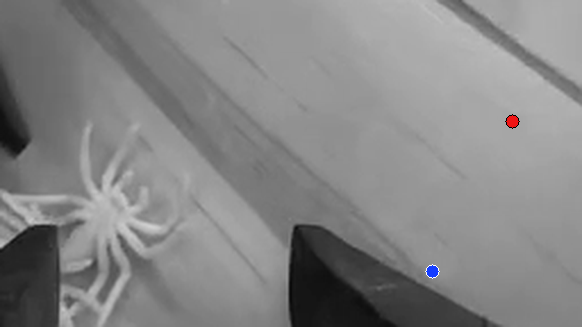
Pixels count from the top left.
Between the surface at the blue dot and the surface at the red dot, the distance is 2.4 cm.
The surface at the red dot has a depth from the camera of 11.5 cm.
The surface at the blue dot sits 11.2 cm from the camera.
